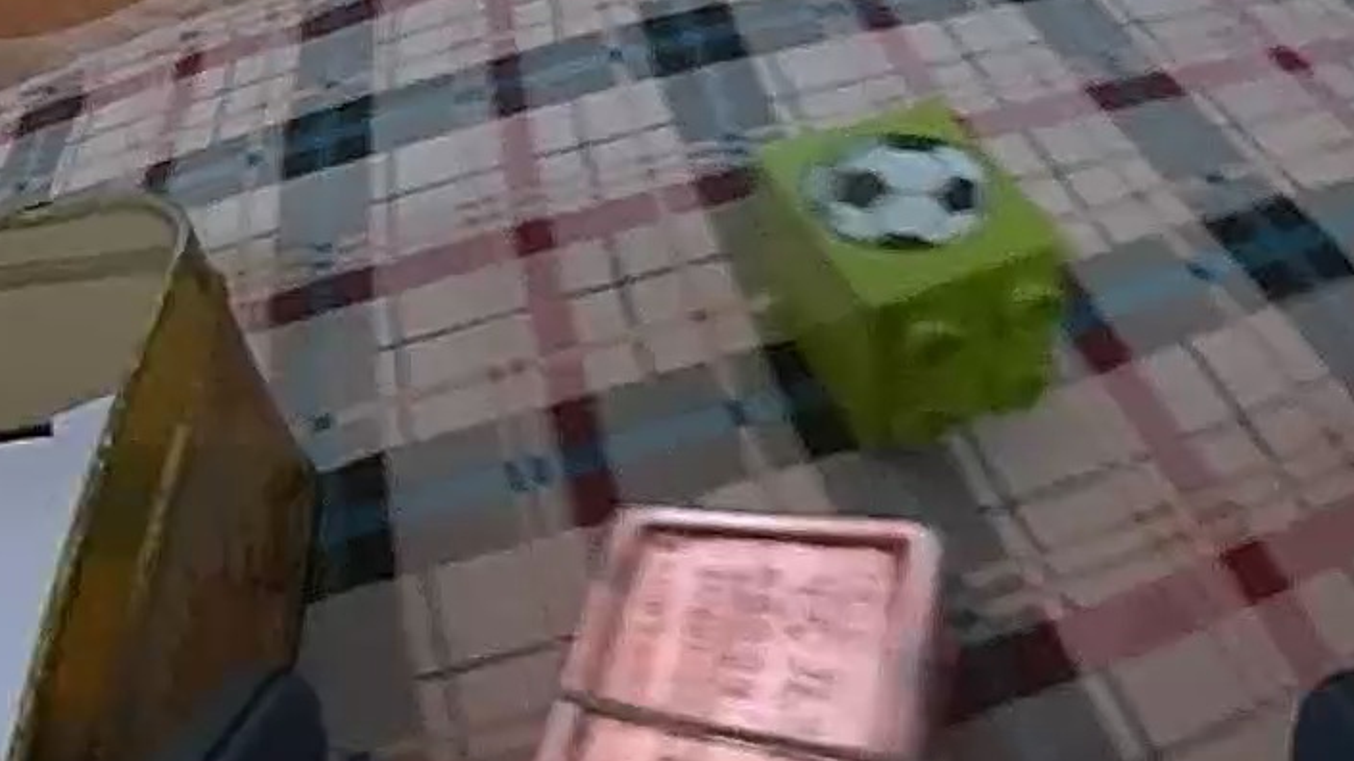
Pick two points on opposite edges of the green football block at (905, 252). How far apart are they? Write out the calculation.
Actual size ≈ 4.9 cm
Edge pixels: (856, 122), (971, 425)
Size in the image = √((971 - 856)² + (425 - 122)²) = 324 px
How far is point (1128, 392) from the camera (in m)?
0.179
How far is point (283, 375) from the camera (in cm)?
19.1
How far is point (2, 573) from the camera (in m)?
0.153
